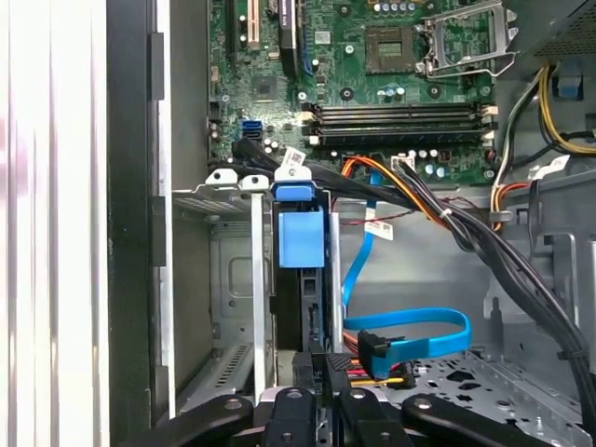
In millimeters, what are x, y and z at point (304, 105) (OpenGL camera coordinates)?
(6, 100, -300)

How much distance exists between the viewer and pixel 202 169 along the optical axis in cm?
29.3

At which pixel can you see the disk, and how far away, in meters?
(300, 307), 0.179 meters

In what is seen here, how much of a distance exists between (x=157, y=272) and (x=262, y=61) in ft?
0.756

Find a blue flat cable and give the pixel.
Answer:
[410, 321]

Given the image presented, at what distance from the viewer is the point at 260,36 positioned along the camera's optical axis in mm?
321

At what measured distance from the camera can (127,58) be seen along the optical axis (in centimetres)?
16.3

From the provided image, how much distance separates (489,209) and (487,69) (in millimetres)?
117

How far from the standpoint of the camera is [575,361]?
192 millimetres

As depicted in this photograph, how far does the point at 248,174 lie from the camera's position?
0.862 ft

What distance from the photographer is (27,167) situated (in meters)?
0.346

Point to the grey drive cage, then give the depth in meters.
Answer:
(223, 280), 0.331 meters

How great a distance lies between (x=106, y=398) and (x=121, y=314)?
1.52 inches

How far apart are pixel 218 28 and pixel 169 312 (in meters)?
0.267

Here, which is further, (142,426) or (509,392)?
(509,392)

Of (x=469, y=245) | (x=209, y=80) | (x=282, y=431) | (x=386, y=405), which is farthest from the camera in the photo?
(x=209, y=80)

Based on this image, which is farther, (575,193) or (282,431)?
(575,193)

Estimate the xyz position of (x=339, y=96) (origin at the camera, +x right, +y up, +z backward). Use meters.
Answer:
(0.037, 0.115, -0.319)

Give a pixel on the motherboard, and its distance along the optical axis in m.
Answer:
[391,84], 0.317 m

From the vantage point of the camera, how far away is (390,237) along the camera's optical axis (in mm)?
273

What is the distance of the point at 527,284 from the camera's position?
0.704ft
